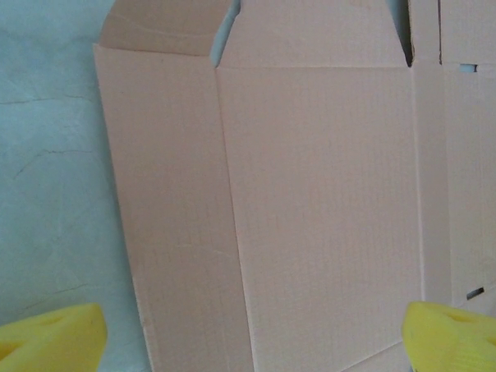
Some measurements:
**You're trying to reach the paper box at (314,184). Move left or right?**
Right.

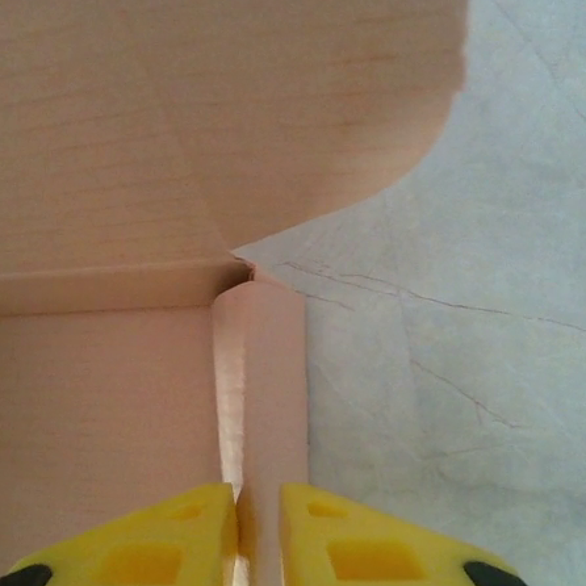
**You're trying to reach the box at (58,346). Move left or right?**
Left.

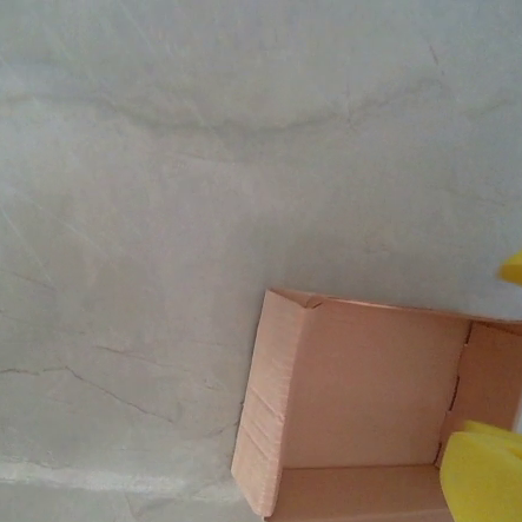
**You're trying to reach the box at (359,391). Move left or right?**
Right.

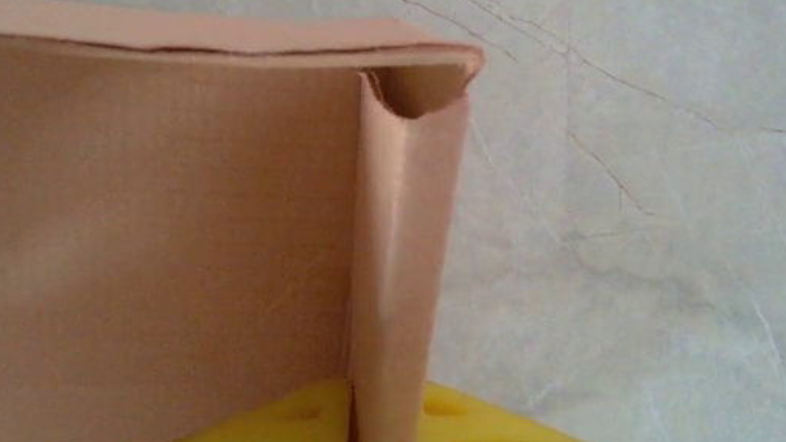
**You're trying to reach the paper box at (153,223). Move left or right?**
Left.

